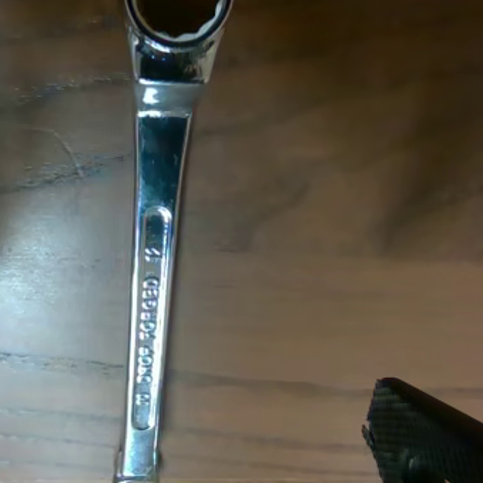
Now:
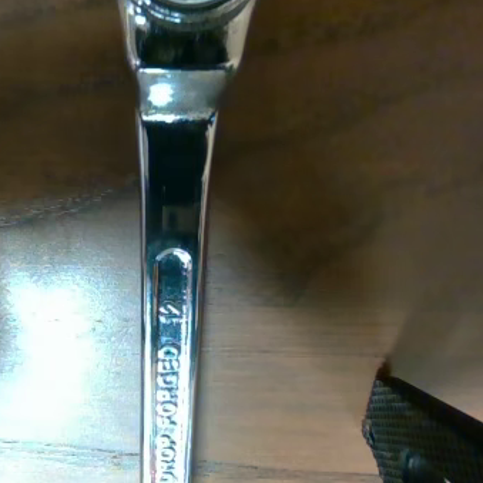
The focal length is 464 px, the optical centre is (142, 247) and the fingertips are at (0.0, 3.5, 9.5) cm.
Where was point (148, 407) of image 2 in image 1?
[133, 326]
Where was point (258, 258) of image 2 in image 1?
[219, 214]
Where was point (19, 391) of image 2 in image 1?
[32, 315]
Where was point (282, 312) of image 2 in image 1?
[237, 256]
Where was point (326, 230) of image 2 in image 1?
[268, 194]
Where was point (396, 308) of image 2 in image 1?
[319, 253]
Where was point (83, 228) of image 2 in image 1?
[90, 189]
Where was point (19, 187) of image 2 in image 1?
[41, 157]
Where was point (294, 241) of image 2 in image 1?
[245, 202]
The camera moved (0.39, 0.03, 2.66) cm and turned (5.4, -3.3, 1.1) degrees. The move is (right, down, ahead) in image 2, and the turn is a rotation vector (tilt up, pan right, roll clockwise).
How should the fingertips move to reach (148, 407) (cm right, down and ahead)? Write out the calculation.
In image 1: (133, 326)
Lens distortion: small
Without the rotation = (133, 326) rotated by (-5.4, 3.3, -1.1) degrees = (162, 372)
Shift in y = 372 - 407 = -35 px
Pixels from centre = 372 - 247 = 125 px
Depth = (focal length * move down - pixels from centre * move ahead) / shift = (464 * 0.03 - 125 * 2.66) / (-35) = (13.92 - 332.5) / (-35) = -318.58 / (-35) = 9.1 cm
Right of the camera = (x - centre x) * depth / focal length = (148 - 142) * 9.1 / 464 = 0.1 cm
Down from the camera = (y - centre y) * depth / focal length = (407 - 247) * 9.1 / 464 = 3.1 cm
Offset = (right, down, depth) - fingertips = (0.1, 3.1, 9.1) - (0.0, 3.5, 9.5) = (0.1, -0.4, -0.4) cm
Between the fingers? yes
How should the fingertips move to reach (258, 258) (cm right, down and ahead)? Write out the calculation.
In image 1: (219, 214)
Lens distortion: small
Without the rotation = (219, 214) rotated by (-5.4, 3.3, -1.1) degrees = (246, 256)
Shift in x = 246 - 258 = -12 px
Pixels from centre = 246 - 142 = 104 px
Depth = (focal length * move right - pixels from centre * move ahead) / shift = (464 * 0.39 - 104 * 2.66) / (-12) = (180.96 - 276.64) / (-12) = -95.68 / (-12) = 8.0 cm
Right of the camera = (x - centre x) * depth / focal length = (258 - 142) * 8.0 / 464 = 2.0 cm
Down from the camera = (y - centre y) * depth / focal length = (258 - 247) * 8.0 / 464 = 0.2 cm
Offset = (right, down, depth) - fingertips = (2.0, 0.2, 8.0) - (0.0, 3.5, 9.5) = (2.0, -3.3, -1.5) cm
Between the fingers? no
